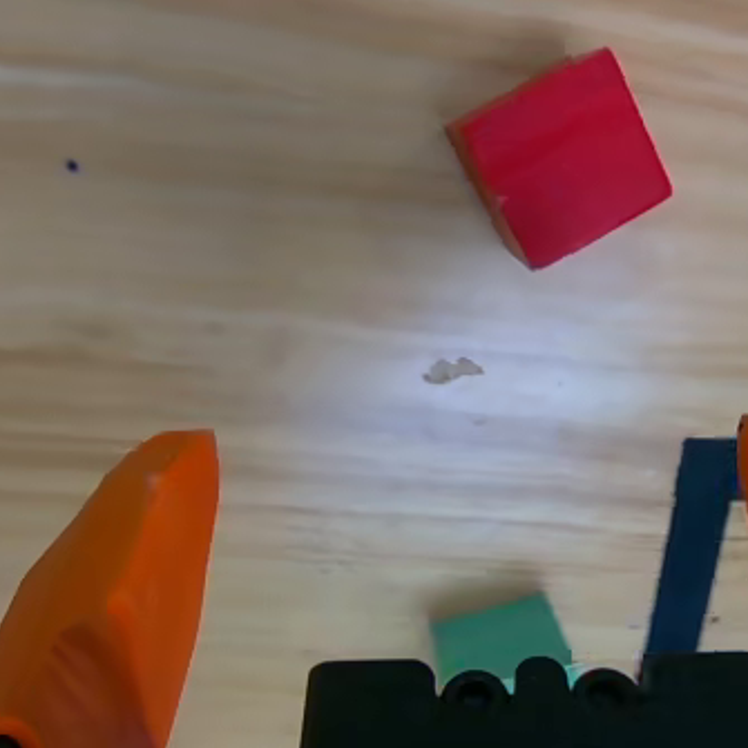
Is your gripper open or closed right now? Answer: Open
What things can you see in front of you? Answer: I can see a red block, a green block, a strip of dark blue tape, a wooden surface, and orange and black parts of my gripper.
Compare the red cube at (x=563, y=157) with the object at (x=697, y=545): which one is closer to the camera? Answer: red cube
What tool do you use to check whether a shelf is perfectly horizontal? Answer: A spirit level
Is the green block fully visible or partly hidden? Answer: The green block is partly hidden behind the black part at the bottom of the view.
